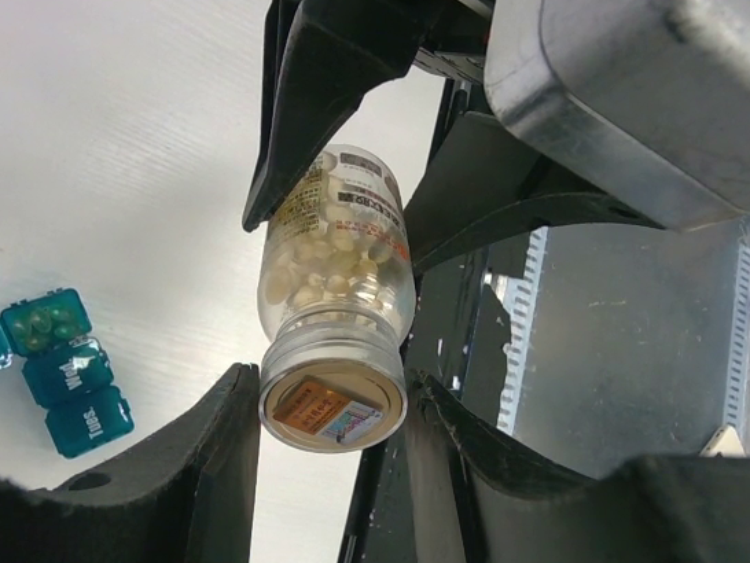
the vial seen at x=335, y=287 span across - 4.9 centimetres
